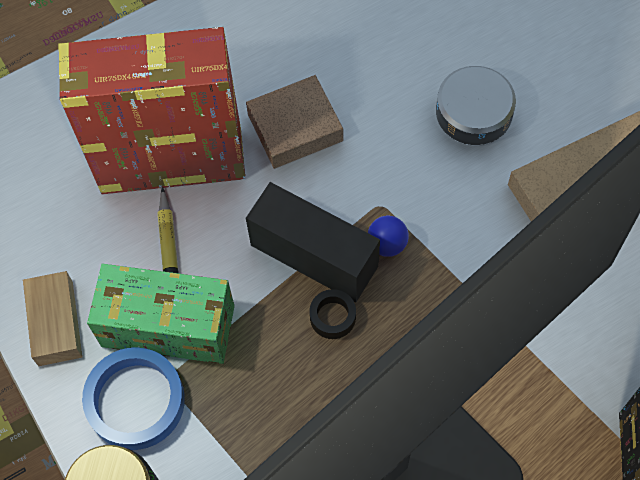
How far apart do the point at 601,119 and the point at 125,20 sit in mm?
555

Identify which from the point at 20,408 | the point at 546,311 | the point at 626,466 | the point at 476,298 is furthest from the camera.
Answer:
the point at 20,408

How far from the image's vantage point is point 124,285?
3.764ft

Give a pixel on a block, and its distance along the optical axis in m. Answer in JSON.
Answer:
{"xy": [52, 318], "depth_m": 1.184}

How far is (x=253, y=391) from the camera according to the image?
1178 millimetres

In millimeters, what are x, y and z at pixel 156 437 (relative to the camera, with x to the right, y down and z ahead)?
(-159, 192, 1141)

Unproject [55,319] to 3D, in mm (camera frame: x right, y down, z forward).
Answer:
(-267, 80, 1183)

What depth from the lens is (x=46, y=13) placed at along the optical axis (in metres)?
2.38

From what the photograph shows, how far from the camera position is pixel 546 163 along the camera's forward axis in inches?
48.72

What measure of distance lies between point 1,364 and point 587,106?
122.1 centimetres

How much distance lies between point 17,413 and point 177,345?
991 millimetres

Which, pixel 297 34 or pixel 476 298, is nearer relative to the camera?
pixel 476 298

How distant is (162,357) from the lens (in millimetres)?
1169

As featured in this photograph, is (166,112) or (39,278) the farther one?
(39,278)

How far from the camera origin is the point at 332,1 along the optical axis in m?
1.37

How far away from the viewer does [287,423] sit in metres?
1.16

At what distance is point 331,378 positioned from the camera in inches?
46.51

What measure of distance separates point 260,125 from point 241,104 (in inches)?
2.31
